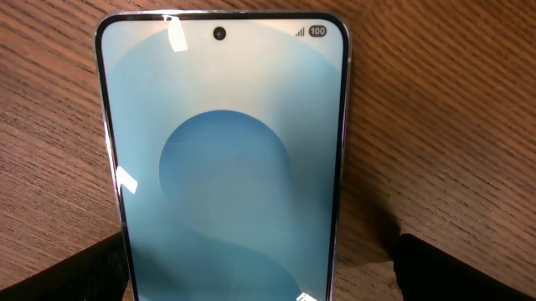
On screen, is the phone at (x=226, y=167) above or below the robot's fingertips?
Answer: above
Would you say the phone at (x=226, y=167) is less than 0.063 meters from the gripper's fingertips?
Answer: yes
